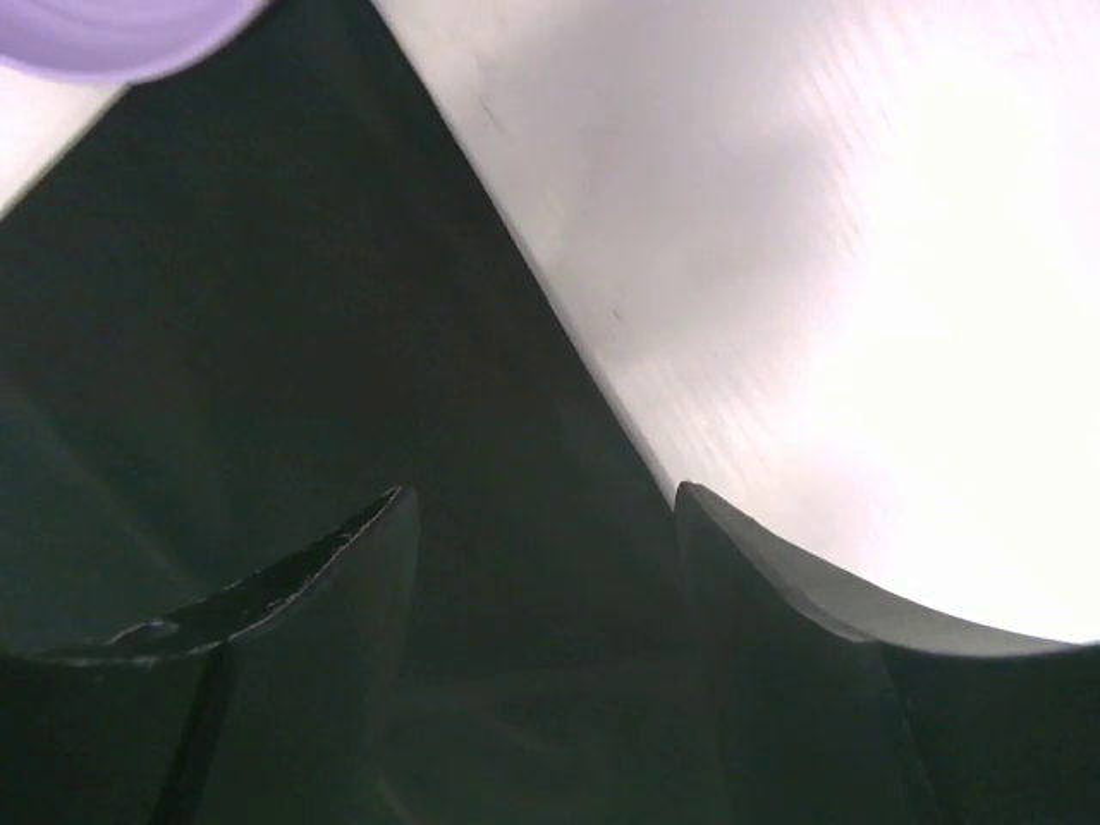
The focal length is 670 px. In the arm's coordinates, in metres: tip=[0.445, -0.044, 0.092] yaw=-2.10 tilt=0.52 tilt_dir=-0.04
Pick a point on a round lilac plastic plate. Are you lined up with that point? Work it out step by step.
Round lilac plastic plate: at (97, 42)
Going straight down, the gripper lands at: (608, 383)
Offset right in the picture ~ -0.163 m
Offset up in the picture ~ 0.100 m
Picture right, in the arm's axes = (cos(yaw), sin(yaw)) = (cos(-2.10), sin(-2.10)) = (-0.505, -0.863)
Picture up, in the arm's axes = (-sin(yaw), cos(yaw)) = (0.863, -0.505)
Move = offset right * picture right + offset up * picture up = -0.163 * (-0.505, -0.863) + 0.100 * (0.863, -0.505) = (0.169, 0.090) m
Goal = tip + move = (0.445, -0.044) + (0.169, 0.090) = (0.614, 0.046) m
Distance to move = sqrt(0.169**2 + 0.090**2) = 0.191 m
Lined up (within 0.02 m)? 0.191 >= 0.02, so no
